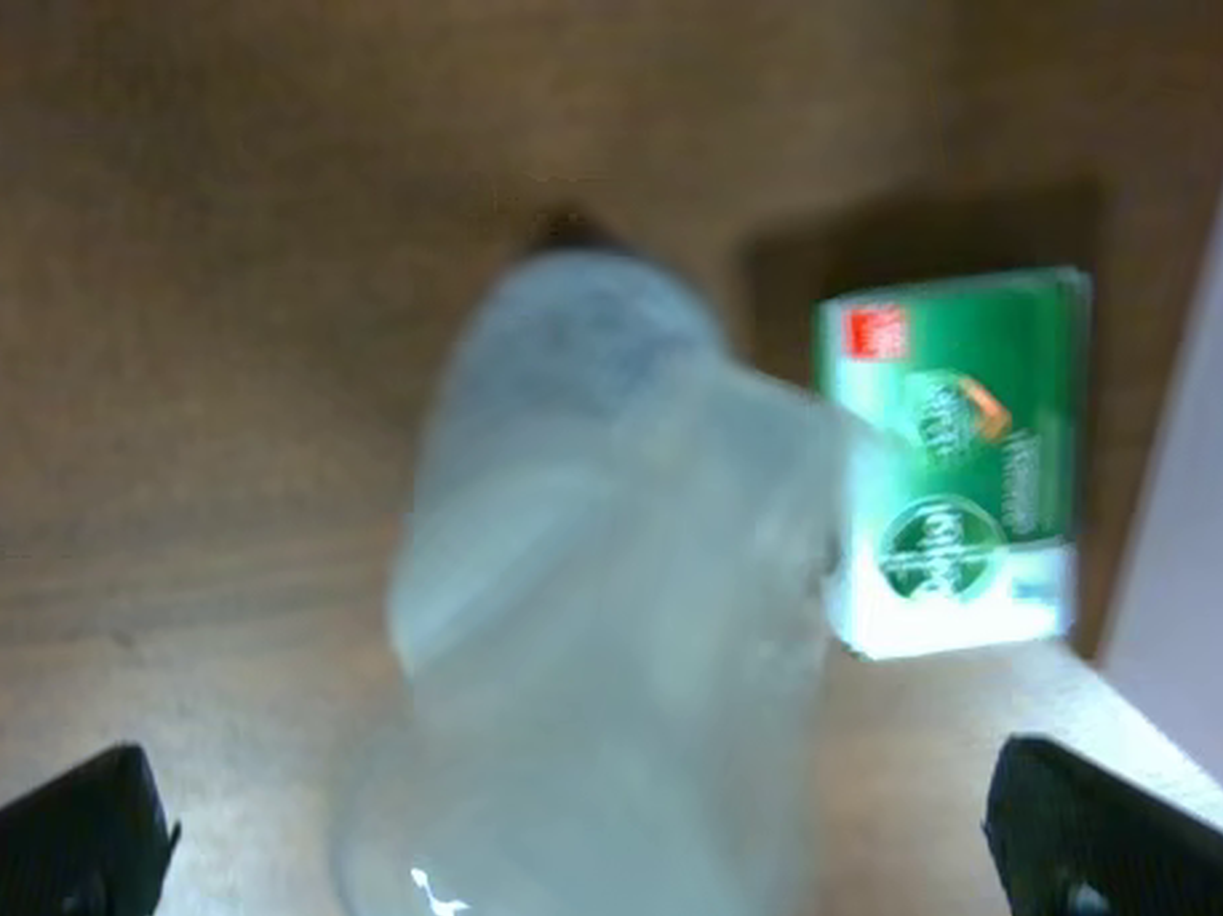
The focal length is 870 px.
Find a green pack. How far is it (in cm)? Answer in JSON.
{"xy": [949, 359], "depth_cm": 18.9}
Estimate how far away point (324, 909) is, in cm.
26.8
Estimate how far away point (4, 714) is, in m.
0.248
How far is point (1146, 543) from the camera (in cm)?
22.1
